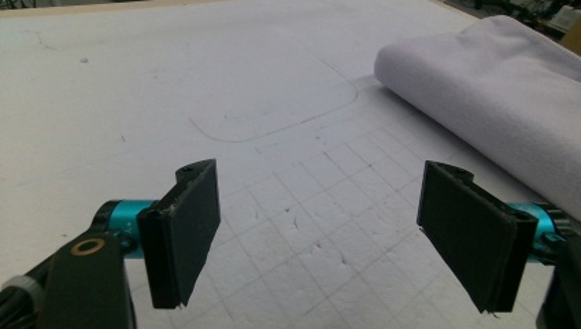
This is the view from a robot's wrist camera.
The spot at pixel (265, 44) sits 294 mm from the camera.
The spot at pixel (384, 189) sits 182 mm from the camera.
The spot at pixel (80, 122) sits 184 mm from the camera.
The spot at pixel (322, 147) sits 201 mm from the camera.
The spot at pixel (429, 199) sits 94 mm from the camera.
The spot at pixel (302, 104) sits 232 mm from the camera.
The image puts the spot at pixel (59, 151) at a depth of 166 mm.
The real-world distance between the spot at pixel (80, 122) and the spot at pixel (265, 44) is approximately 178 mm.
